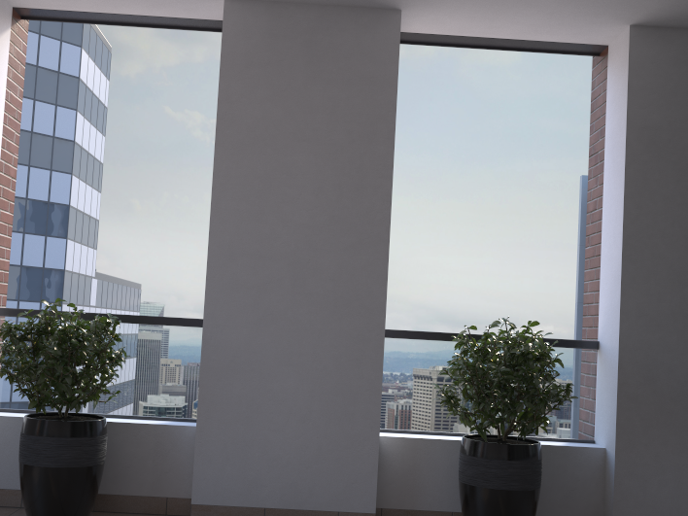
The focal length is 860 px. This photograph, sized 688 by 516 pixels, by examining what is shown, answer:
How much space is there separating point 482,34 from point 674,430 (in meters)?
2.54

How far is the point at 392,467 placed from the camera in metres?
4.83

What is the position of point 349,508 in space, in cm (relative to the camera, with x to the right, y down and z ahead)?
(3, 136, 465)

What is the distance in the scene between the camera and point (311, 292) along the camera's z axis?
15.6 ft

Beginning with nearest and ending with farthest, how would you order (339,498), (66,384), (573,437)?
(66,384), (339,498), (573,437)

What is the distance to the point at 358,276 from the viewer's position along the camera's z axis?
4.76m

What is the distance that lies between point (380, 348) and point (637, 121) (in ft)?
6.35

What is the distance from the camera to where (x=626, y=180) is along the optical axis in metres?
4.87

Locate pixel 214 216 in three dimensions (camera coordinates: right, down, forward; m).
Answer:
(-0.72, -0.23, 4.76)

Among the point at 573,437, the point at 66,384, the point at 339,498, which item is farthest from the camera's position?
the point at 573,437

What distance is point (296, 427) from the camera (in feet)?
15.3

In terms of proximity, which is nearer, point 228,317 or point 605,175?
point 228,317

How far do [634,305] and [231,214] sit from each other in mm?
2291

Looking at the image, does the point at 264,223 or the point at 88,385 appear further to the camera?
the point at 264,223

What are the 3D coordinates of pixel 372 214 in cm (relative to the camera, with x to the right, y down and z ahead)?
(16, -24, 479)

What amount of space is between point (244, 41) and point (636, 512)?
11.1 feet

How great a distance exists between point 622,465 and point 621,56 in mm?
2333

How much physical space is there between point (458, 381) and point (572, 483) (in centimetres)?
98

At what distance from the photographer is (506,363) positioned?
4.43m

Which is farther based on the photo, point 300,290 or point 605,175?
point 605,175

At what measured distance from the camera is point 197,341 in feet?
16.5

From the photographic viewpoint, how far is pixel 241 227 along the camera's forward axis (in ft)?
15.6

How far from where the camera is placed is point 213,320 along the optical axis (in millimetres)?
4711
